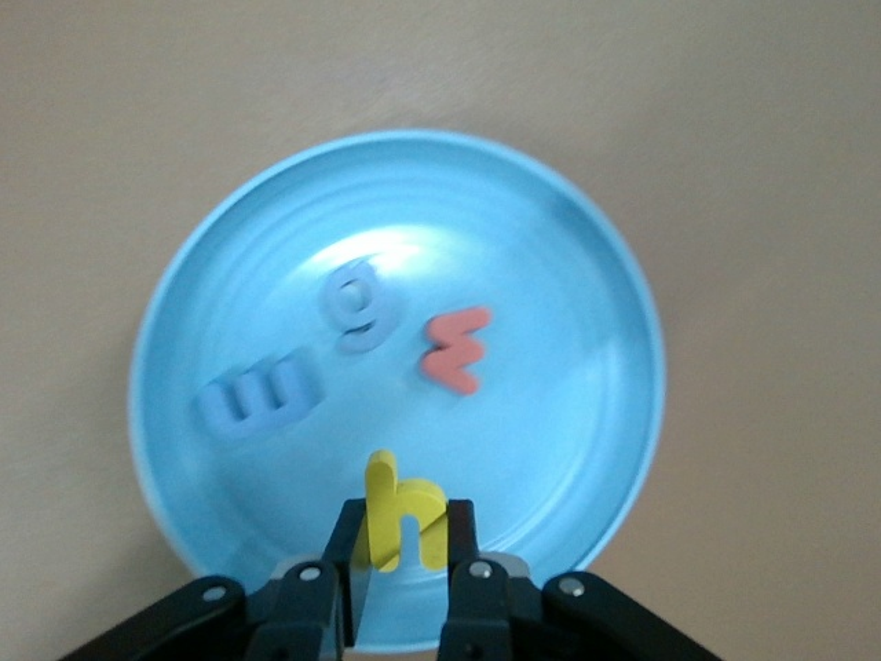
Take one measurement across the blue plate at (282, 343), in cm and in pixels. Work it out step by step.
True size ≈ 19.1 cm
Edge pixels: (134, 364), (661, 352)
Apparent size = √((661 - 134)² + (364 - 352)²) = 527 px
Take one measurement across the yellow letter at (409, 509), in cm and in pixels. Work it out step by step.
True size ≈ 2.1 cm
Edge pixels: (368, 512), (445, 508)
Apparent size = √((445 - 368)² + (512 - 508)²) = 77 px
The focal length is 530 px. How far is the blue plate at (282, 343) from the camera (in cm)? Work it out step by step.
Distance = focal length × true size / apparent size = 530 × 19.1 / 527 = 19.2 cm
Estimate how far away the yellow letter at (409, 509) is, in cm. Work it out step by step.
Distance = focal length × true size / apparent size = 530 × 2.1 / 77 = 14.5 cm
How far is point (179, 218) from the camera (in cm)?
19.5
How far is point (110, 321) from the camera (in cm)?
19.5
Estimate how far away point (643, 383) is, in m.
0.21
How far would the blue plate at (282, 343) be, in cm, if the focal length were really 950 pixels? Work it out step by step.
Distance = focal length × true size / apparent size = 950 × 19.1 / 527 = 34.4 cm
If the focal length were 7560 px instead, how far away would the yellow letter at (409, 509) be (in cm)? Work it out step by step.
Distance = focal length × true size / apparent size = 7560 × 2.1 / 77 = 206.2 cm
